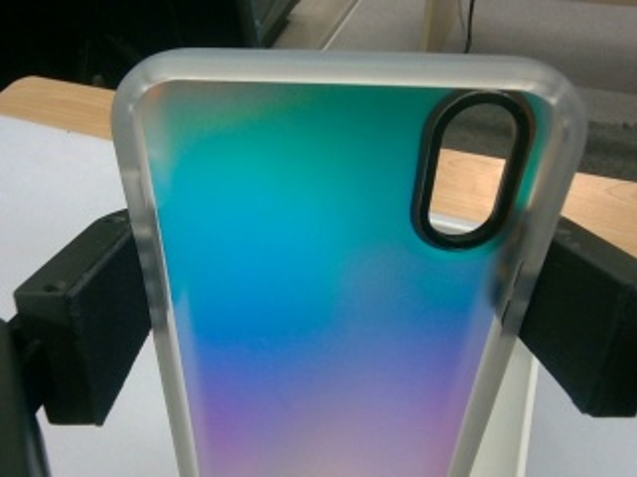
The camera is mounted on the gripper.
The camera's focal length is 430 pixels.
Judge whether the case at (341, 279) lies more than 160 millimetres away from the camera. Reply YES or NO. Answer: NO
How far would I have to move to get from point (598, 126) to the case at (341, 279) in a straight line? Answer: 1591 millimetres
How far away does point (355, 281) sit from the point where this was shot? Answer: 80 millimetres
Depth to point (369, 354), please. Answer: 89 millimetres
